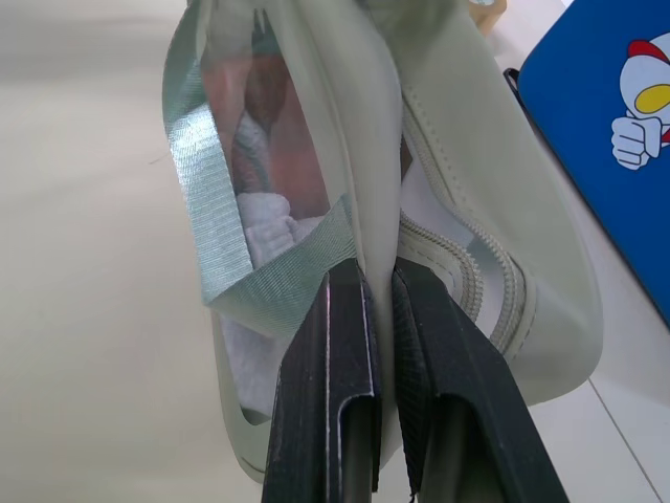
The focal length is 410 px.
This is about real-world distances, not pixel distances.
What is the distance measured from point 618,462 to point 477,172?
0.238 meters

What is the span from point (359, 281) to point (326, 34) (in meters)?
0.064

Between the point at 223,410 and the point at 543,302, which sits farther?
the point at 223,410

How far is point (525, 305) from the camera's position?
0.089 meters

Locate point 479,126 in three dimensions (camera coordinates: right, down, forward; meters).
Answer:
(0.043, -0.036, 0.118)

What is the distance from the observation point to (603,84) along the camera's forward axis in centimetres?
33.7

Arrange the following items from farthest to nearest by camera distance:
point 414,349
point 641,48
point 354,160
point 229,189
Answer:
point 641,48
point 229,189
point 354,160
point 414,349

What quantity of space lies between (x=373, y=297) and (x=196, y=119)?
12.5cm

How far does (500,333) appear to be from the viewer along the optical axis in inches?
3.50

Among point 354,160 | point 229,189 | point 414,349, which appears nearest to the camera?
point 414,349

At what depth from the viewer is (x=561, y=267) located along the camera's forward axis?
10.2 cm

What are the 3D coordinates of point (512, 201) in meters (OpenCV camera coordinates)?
(0.049, -0.013, 0.111)

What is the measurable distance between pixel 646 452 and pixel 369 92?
296 mm

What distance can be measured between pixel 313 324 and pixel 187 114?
13.4cm

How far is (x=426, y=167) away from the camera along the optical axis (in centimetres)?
11.4

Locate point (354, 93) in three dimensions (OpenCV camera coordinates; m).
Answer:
(0.006, -0.036, 0.095)

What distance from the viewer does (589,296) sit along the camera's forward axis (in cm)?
10.0

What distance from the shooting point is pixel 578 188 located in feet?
1.234

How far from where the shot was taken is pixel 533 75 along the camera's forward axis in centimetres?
39.0

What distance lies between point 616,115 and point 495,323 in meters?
0.338

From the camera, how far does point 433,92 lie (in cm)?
12.1

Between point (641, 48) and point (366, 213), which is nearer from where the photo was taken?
point (366, 213)
